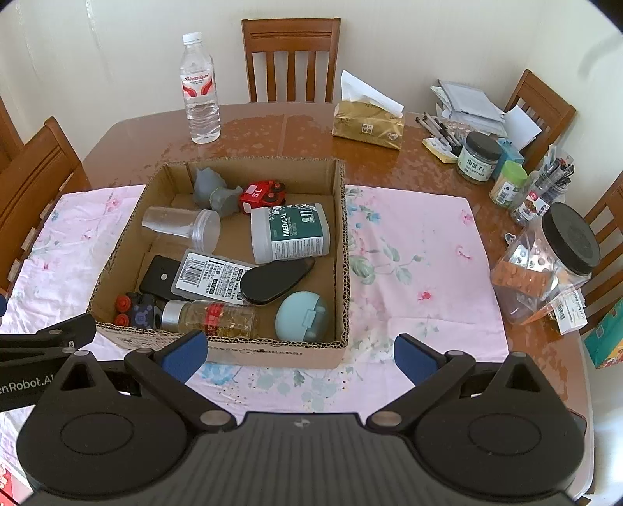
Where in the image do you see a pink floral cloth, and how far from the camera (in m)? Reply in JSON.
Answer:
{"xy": [420, 252], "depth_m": 0.360}

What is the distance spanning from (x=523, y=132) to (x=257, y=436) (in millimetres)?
1376

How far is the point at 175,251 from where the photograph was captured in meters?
0.34

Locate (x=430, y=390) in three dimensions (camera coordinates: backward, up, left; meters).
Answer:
(-0.066, -0.032, -0.034)

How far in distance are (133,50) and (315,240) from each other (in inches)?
53.47

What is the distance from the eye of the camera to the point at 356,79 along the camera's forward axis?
0.41 metres

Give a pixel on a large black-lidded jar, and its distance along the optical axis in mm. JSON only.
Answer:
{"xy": [545, 268], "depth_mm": 265}

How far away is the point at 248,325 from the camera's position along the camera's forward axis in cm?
24.9

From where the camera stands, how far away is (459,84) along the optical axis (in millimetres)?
1007

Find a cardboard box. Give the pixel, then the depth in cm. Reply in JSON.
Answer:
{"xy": [344, 248], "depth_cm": 27.0}

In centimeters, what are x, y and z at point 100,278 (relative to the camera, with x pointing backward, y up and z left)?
(-24.8, -1.1, 20.7)

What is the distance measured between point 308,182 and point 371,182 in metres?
0.12

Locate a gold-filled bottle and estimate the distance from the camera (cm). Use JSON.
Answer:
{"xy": [212, 315], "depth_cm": 25.1}

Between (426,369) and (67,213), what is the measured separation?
0.59m

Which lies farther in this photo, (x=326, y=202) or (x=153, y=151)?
(x=153, y=151)

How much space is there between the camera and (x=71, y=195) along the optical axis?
0.43m

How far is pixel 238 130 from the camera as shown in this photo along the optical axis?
523 mm

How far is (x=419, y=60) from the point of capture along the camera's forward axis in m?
0.95

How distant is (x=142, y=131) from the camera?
1.803 ft

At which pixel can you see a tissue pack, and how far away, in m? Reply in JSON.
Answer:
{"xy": [368, 125], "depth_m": 0.464}

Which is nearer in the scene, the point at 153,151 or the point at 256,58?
the point at 153,151

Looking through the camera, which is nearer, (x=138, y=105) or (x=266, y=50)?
(x=266, y=50)

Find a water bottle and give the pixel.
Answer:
[199,93]
